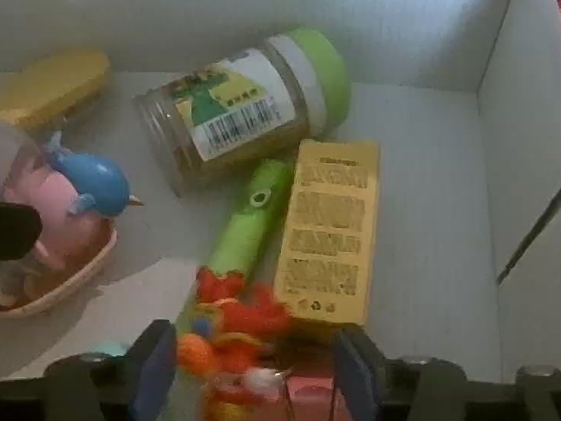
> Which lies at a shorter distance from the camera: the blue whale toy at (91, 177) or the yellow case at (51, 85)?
blue whale toy
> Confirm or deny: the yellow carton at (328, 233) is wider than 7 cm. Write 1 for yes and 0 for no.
0
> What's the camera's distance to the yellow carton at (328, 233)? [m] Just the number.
0.191
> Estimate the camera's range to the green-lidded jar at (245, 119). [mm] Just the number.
210
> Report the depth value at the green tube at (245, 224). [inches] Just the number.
8.4
